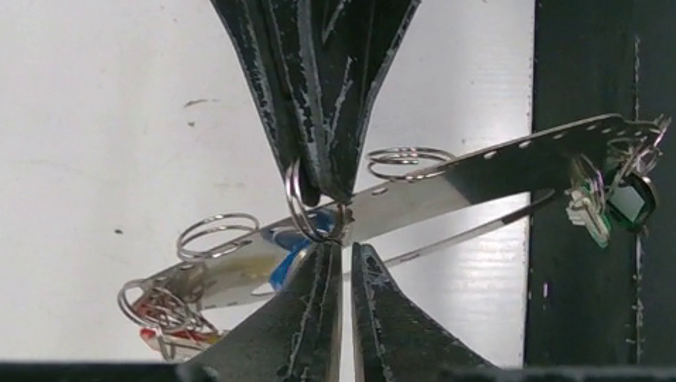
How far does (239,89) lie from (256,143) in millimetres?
43

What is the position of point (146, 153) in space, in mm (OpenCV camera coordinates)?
(-137, -27, 443)

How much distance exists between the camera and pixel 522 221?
0.371 m

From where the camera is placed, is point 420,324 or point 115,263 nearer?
point 420,324

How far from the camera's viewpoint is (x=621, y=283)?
34.9 cm

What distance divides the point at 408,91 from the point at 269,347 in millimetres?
336

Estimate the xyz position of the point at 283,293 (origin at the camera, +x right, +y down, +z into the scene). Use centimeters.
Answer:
(-0.9, 1.8, 10.8)

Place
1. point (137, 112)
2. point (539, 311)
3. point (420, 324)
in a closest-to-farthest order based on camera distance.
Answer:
point (420, 324) < point (539, 311) < point (137, 112)

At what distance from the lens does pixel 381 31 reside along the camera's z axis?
16.3 centimetres

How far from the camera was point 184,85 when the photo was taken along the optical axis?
1.462 ft

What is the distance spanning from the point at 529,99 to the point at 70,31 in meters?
0.349

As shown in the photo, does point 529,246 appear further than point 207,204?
No

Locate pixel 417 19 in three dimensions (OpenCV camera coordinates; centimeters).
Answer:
(5.4, -11.6, 41.3)

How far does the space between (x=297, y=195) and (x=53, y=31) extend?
16.60 inches

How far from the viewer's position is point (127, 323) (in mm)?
420

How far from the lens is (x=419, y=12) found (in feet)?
1.356

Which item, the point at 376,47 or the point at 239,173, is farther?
the point at 239,173

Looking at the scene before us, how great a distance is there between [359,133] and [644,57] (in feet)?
0.949

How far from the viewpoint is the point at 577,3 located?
0.388m

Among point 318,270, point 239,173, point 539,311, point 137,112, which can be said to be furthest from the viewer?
point 137,112

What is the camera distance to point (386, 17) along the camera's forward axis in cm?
16.3

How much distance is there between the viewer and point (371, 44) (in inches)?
6.40
